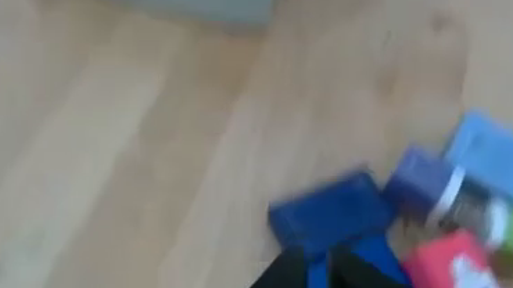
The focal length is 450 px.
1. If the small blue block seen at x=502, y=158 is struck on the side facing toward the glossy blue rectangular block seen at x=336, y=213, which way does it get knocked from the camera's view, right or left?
right
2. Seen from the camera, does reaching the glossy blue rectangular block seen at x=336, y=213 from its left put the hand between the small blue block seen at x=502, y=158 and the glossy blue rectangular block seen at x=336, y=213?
no
